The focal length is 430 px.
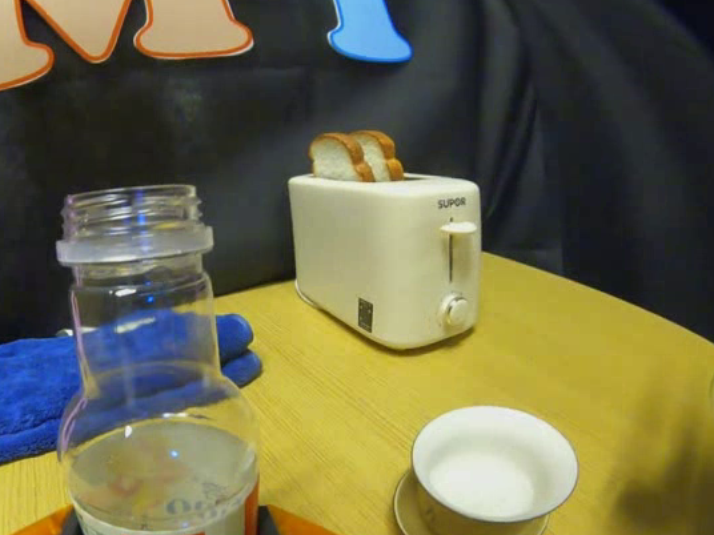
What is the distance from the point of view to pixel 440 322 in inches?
15.23

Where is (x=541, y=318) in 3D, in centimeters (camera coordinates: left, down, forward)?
(-23.4, 5.7, 49.1)

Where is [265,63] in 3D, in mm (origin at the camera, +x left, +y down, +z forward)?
(82, -287, 467)

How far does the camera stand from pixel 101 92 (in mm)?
355

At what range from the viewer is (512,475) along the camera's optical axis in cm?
19.6

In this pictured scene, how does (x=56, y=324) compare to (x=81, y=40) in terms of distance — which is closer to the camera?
(x=81, y=40)

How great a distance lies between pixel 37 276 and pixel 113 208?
15.88 inches

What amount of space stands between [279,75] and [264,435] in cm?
45.8

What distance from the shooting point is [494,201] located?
2.802ft

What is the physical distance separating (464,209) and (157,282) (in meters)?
0.33

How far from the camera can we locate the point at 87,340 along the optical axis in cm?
7.9

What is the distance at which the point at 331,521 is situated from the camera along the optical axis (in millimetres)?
193

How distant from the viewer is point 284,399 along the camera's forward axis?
30.5cm

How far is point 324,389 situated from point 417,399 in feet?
0.25

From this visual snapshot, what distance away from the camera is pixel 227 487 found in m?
0.09

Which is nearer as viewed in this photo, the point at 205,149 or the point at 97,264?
the point at 97,264

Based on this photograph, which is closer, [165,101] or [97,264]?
[97,264]
